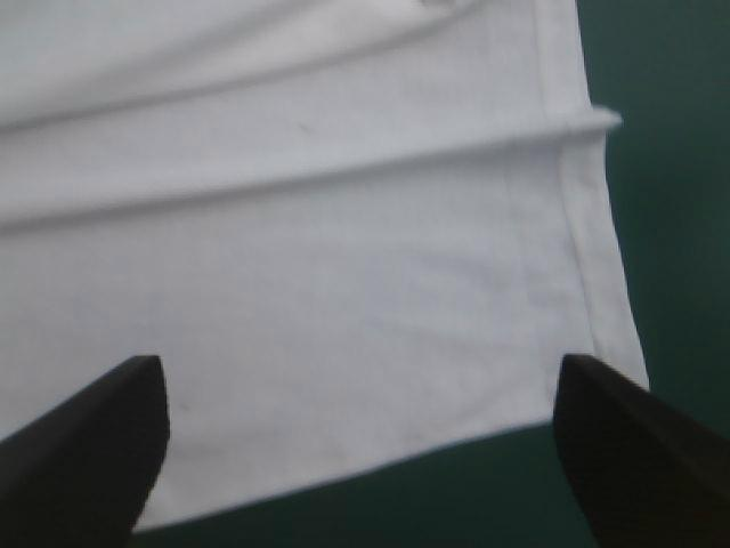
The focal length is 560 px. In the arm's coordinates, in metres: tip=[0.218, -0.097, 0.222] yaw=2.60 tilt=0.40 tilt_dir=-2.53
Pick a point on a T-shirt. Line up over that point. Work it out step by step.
T-shirt: at (342, 285)
Spot straight below the gripper: (311, 313)
Gap right in the image ≈ 0.015 m
Gap up in the image ≈ 0.012 m
Image right, in the arm's axes = (cos(yaw), sin(yaw)) = (cos(2.60), sin(2.60)) = (-0.857, 0.516)
Image up, in the arm's axes = (-sin(yaw), cos(yaw)) = (-0.516, -0.857)
Move = gap right · image right + gap up · image up = 0.015 · (-0.857, 0.516) + 0.012 · (-0.516, -0.857) = (-0.019, -0.003) m
Goal = tip + move = (0.218, -0.097) + (-0.019, -0.003) = (0.199, -0.100) m
Length of the move = √((-0.019)² + (-0.003)²) = 0.019 m
Lined up before moving (within 0.02 m)? 0.019 < 0.02, so yes
